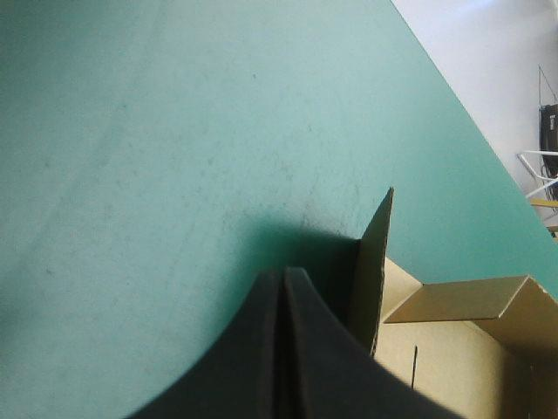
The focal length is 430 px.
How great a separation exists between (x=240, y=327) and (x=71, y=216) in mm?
164

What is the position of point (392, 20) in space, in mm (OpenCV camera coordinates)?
(144, -206, 533)

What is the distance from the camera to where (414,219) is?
472mm

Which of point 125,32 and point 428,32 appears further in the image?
point 428,32

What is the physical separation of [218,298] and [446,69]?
2424 millimetres

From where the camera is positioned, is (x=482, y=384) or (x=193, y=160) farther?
(x=482, y=384)

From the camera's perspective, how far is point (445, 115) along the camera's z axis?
59.2cm

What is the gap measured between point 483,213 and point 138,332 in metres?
0.532

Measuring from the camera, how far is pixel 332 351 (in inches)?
3.01

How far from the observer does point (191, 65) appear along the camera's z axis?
293 millimetres

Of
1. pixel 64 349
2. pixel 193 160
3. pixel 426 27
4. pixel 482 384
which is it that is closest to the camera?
pixel 64 349

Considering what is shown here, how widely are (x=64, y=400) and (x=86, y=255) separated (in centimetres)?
6.6

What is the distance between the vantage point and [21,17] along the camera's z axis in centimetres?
22.1

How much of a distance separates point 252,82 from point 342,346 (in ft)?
0.915

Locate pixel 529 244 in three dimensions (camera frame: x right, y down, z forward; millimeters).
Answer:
(427, 96, 733)

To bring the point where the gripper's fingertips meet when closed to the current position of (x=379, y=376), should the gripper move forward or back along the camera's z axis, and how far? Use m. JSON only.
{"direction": "back", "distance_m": 0.051}

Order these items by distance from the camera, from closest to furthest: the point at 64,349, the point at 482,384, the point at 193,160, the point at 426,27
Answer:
the point at 64,349 < the point at 193,160 < the point at 482,384 < the point at 426,27

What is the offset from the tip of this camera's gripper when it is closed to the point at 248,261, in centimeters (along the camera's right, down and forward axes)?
(-2.0, 1.9, 17.4)

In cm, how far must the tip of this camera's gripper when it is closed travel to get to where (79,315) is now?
13.7

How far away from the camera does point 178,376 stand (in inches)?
9.50

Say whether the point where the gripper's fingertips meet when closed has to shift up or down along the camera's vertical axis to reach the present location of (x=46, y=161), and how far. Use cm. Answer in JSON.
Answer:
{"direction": "up", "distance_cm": 4.5}

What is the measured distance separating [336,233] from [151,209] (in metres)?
0.173

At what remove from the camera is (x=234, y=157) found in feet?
0.999

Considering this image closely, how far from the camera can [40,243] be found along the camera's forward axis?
0.676 feet

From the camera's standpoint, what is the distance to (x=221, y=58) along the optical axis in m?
0.315

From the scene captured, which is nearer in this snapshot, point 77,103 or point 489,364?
point 77,103

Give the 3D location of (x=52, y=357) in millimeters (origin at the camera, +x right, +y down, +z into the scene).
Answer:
(-102, 78, 200)
